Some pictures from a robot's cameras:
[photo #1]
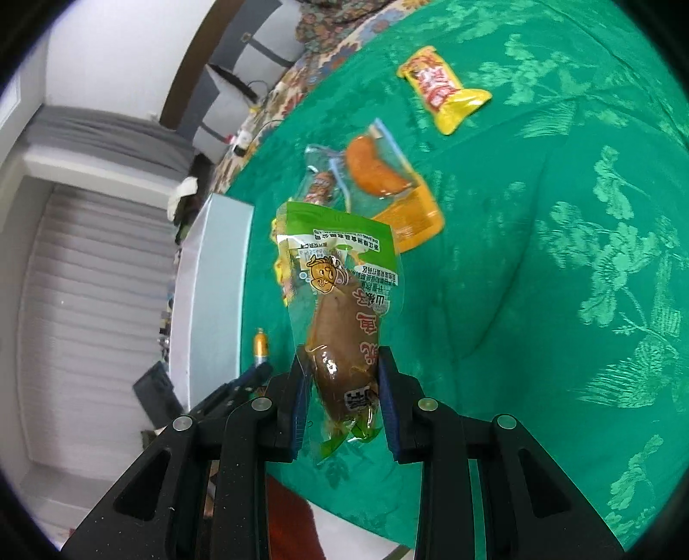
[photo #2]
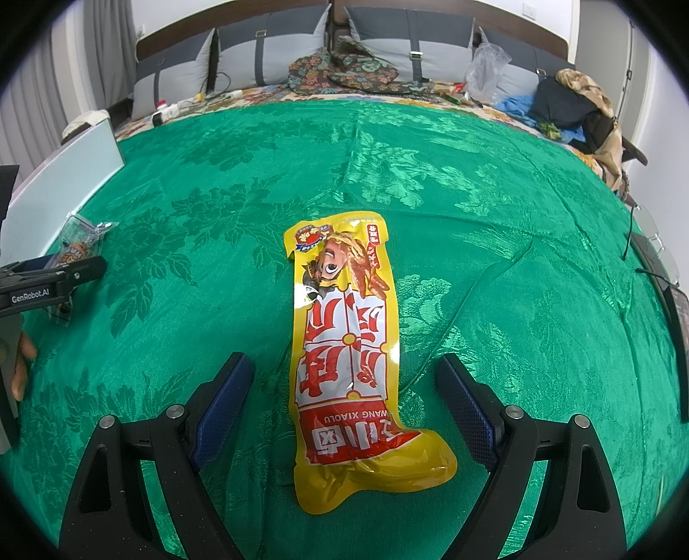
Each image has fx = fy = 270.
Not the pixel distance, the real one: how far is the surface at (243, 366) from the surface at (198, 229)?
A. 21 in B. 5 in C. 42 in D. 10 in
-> B.
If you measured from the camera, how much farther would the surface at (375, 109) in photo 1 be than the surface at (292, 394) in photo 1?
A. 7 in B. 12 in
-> A.
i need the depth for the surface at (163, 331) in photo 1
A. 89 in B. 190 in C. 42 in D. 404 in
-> C.
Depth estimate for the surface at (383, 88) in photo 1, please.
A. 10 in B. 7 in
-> A.
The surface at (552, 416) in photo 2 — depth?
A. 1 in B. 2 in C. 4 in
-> C.
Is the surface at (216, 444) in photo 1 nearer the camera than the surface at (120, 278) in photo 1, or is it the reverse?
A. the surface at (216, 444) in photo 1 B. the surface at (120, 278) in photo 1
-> A.
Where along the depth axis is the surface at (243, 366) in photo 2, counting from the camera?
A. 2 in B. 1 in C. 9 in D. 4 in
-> D.
